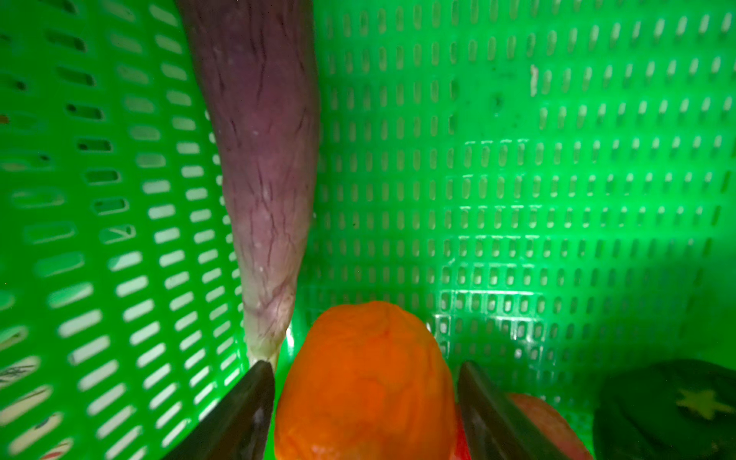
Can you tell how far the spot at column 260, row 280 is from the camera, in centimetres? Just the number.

9.6

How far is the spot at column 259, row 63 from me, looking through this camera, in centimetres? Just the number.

7.1

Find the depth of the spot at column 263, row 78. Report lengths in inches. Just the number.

2.8

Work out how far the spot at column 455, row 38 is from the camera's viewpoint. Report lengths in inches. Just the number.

3.6

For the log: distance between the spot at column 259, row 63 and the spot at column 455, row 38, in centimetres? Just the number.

6.9

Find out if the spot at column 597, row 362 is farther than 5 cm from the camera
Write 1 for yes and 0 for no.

1

